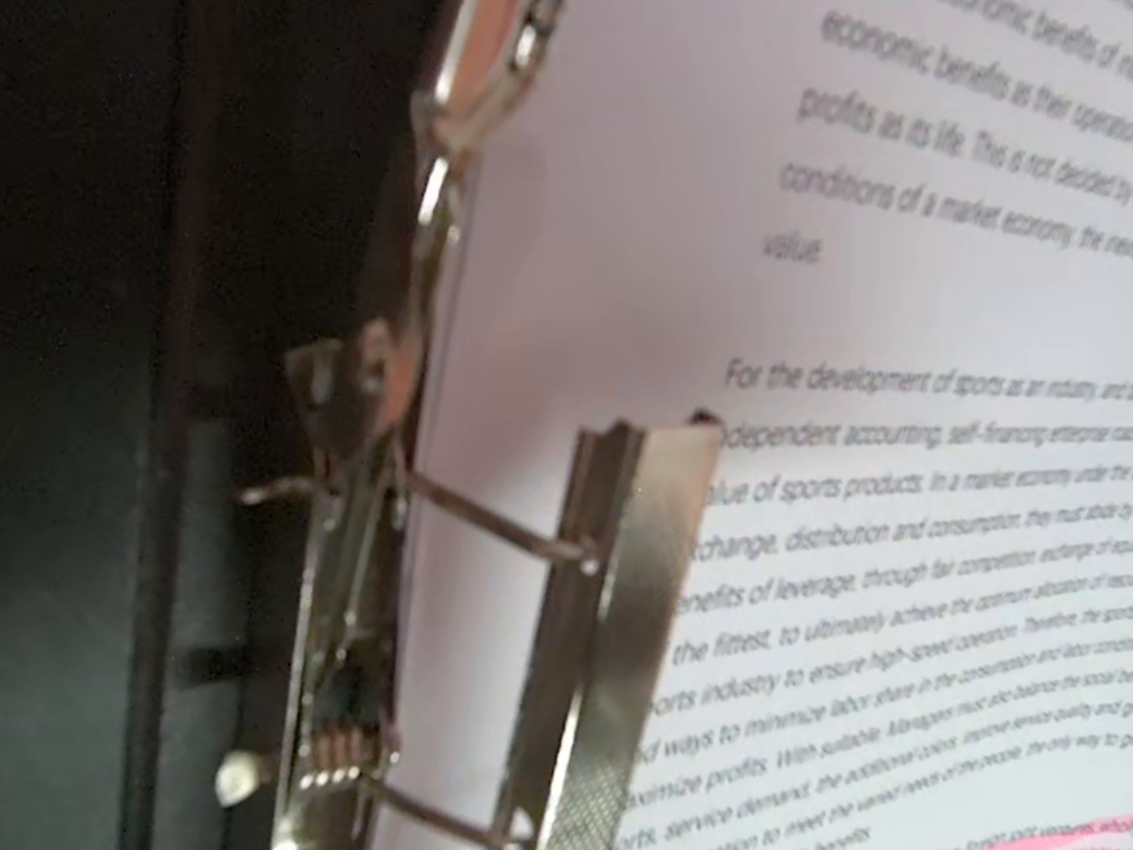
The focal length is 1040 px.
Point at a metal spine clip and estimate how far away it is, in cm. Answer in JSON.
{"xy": [557, 804], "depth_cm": 8.2}
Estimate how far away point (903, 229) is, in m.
0.113
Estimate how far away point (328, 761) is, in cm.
9.3
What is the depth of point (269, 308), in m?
0.080
